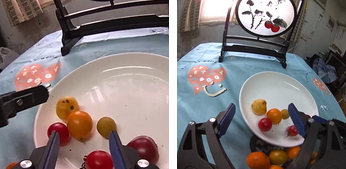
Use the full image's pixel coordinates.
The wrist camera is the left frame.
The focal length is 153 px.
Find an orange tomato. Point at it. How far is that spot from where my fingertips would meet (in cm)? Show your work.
Where the fingertips would meet: at (86, 138), depth ~ 12.9 cm
Orange tomato: at (79, 124), depth ~ 19.5 cm
Ahead = object depth - fingertip depth = 19.5 - 12.9 = 6.6 cm
Right of the fingertips ~ -0.9 cm
Down from the fingertips ~ 0.0 cm
Total distance = sqrt(ahead**2 + right**2 + down**2) = sqrt(6.6**2 + (-0.9)**2 + 0.0**2) = 6.7 cm
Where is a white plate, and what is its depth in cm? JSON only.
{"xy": [162, 73], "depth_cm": 24.3}
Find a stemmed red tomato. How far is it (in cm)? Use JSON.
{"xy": [99, 163], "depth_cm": 15.1}
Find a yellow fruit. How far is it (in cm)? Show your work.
Location: (67, 107)
Edge pixels: (57, 115), (75, 99)
Size in pixels = sqrt((75 - 57)**2 + (115 - 99)**2) = 24 px
True size ~ 3.8 cm
Distance = focal length * true size / size in pixels = 153 * 3.8 / 24 = 24.2 cm
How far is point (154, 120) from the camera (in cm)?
19.3
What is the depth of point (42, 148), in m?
0.097
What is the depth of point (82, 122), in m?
0.195
